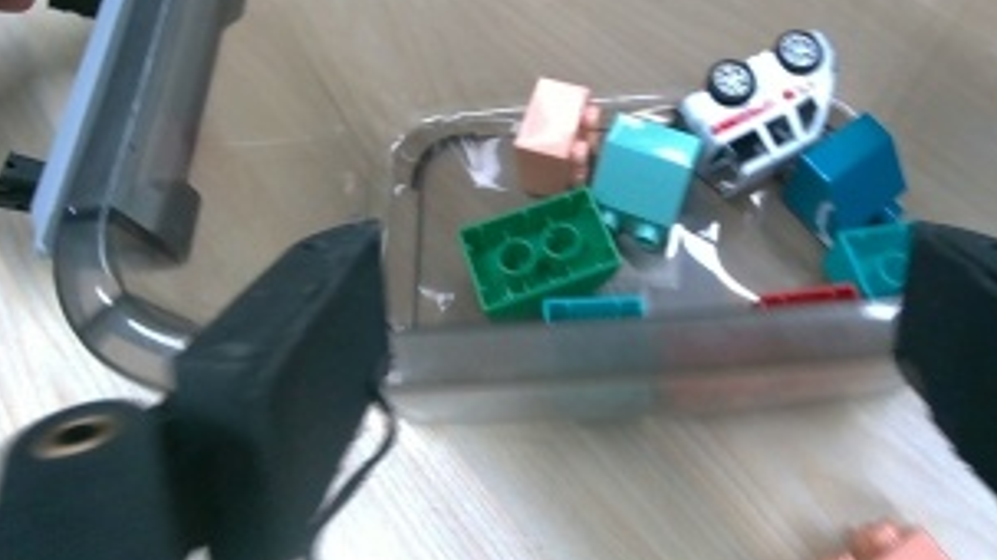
Swinging the camera to the right, is the darker blue block @ (x=843, y=176) lost from view earlier or later than the middle of the current shot?
Answer:
later
If this photo were printed across a two-page spread, which page would the darker blue block @ (x=843, y=176) be on, left or right?
Answer:
right
Sweeping a ruler's edge top-to-bottom across the picture, which object does it meet first, the green brick @ (x=541, y=252) or the toy car?
Answer:
the toy car
If a tracker's offset is estimated x minus true x (rightward positive), and it put the estimate on the green brick @ (x=541, y=252) when the truth was the toy car, is the offset positive or negative?
Answer:
negative
Poking the toy car so it drifts toward the salmon block @ (x=551, y=133): right or left side, as the camera sees it?
Answer:
right
